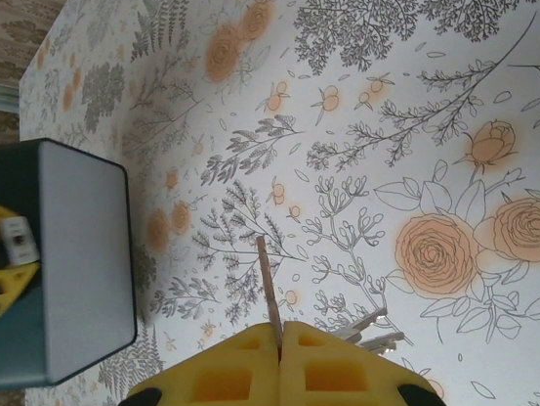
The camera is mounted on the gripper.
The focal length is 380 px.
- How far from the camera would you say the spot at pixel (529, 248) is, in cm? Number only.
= 15.5
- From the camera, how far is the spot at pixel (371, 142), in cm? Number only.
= 20.7
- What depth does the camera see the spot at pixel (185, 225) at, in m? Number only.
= 0.332
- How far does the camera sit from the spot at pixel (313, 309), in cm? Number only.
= 23.2
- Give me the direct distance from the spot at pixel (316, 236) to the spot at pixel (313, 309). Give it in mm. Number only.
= 45
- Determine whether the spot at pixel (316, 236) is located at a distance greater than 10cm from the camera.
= yep
